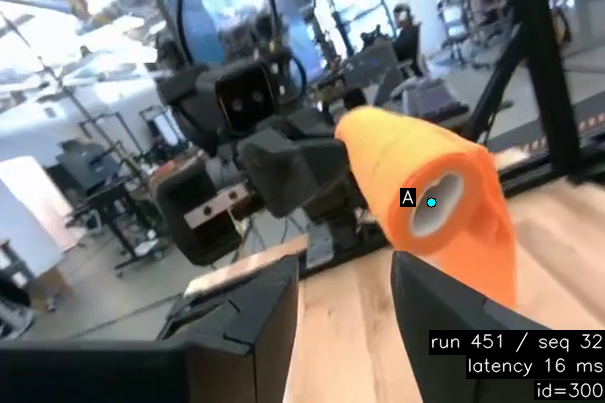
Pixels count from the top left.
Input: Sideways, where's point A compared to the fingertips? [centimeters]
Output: right by 3.3
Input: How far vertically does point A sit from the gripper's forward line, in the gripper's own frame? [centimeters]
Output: up by 1.0
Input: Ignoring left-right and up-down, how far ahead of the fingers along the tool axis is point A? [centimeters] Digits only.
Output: 3.1
